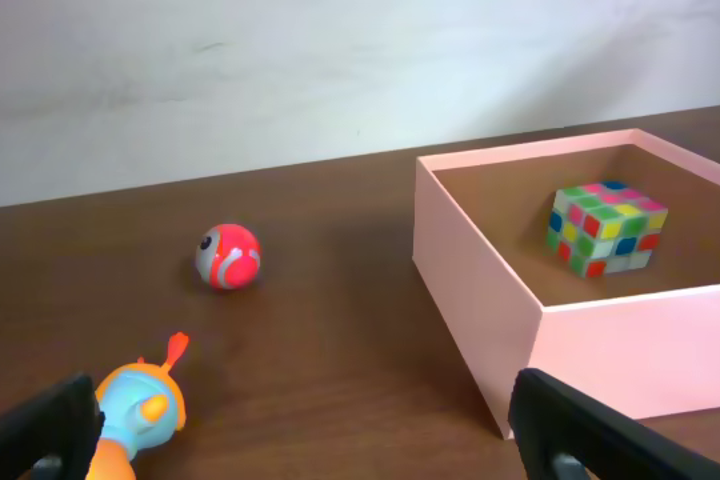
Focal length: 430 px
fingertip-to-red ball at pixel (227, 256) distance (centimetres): 28.9
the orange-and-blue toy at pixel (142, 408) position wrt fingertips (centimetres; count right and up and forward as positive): -9.5, -12.2, +10.8
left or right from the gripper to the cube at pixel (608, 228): right
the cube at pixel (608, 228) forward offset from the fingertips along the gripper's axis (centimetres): 23.2
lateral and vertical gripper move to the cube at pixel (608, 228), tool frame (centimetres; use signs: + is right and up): +23.1, -6.5
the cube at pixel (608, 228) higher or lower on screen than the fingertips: higher
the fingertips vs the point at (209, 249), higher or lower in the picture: lower
